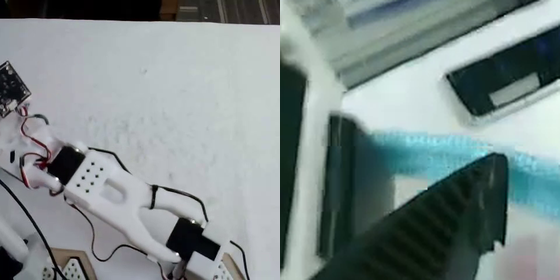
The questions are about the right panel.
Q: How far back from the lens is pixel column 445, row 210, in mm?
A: 118 millimetres
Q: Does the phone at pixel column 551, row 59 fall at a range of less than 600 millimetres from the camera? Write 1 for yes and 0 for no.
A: 1
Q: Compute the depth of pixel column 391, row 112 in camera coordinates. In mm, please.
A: 528 millimetres
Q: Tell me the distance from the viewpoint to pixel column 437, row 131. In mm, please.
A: 488 millimetres
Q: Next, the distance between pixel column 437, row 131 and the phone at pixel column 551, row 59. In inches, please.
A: 4.3 inches
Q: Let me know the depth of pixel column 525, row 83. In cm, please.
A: 48.3 centimetres
